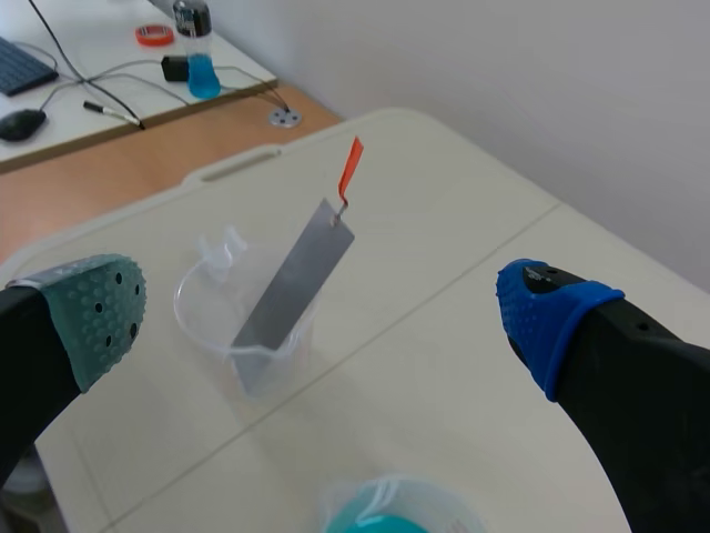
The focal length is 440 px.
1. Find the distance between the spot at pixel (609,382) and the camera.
Close to 80 mm.
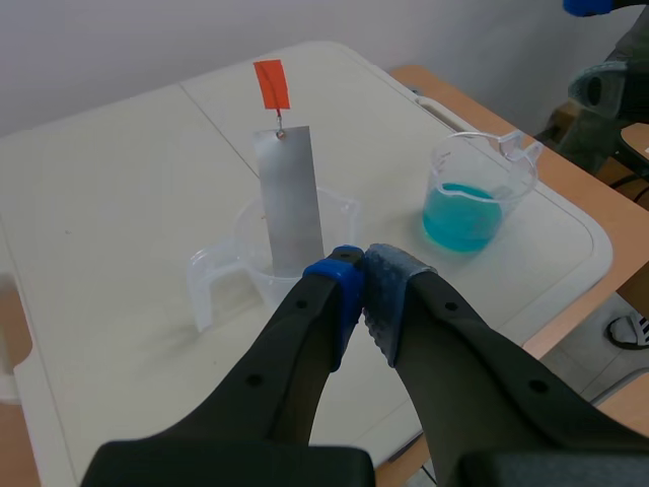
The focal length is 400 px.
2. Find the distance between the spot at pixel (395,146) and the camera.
Close to 493 mm.
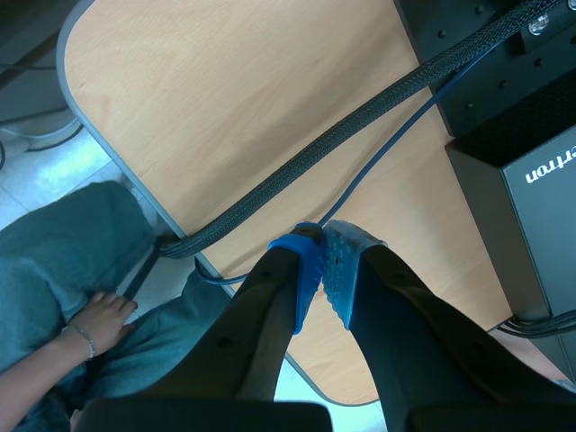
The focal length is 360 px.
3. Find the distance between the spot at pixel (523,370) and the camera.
Close to 60 mm.
